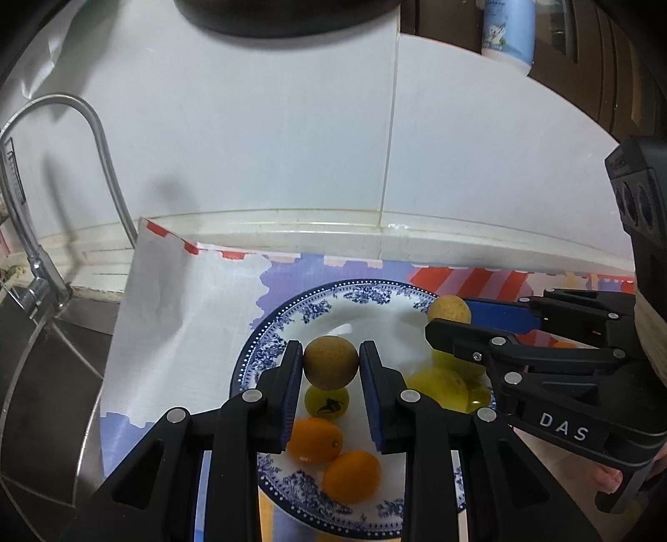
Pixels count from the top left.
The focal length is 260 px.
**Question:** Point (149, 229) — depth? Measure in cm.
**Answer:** ~17.8 cm

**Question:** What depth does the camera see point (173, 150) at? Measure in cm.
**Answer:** ~20.1 cm

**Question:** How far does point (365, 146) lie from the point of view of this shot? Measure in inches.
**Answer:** ~8.1 in

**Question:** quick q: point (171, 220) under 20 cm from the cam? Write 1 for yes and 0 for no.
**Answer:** 0

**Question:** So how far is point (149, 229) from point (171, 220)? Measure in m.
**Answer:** ~0.090 m

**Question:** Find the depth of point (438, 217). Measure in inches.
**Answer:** ~10.0 in

